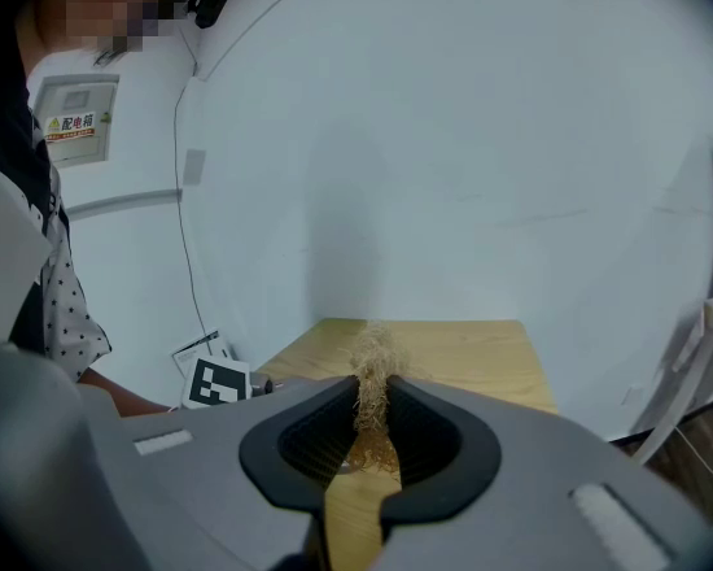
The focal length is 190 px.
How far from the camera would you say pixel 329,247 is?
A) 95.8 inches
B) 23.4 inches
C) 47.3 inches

B

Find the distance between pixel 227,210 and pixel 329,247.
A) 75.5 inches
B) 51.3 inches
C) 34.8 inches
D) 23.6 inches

D

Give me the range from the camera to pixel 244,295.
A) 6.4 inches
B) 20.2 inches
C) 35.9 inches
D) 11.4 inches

C

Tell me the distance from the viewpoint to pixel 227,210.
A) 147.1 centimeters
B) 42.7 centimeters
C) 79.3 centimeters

C

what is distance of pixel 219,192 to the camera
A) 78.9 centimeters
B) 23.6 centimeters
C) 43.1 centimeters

A

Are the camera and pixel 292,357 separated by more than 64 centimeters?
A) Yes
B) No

B

